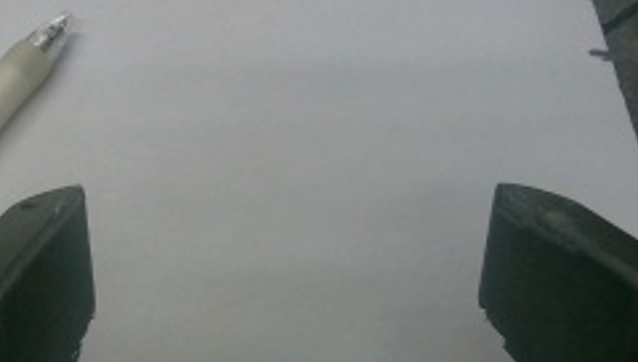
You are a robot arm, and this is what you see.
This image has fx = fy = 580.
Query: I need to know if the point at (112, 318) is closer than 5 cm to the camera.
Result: no
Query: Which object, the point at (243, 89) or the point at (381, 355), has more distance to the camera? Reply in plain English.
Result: I'd go with the point at (243, 89).
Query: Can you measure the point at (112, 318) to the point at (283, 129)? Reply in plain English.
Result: Somewhere around 6.4 cm.
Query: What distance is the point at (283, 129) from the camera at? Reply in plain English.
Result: Its depth is about 15.3 cm.
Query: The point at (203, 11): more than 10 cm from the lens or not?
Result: yes
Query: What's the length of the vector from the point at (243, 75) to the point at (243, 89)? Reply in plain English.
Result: About 0.5 cm, straight-line.
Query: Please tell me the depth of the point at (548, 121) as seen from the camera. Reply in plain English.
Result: About 15.7 cm.
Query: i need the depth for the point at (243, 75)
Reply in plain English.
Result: Roughly 16.2 cm from the viewpoint.
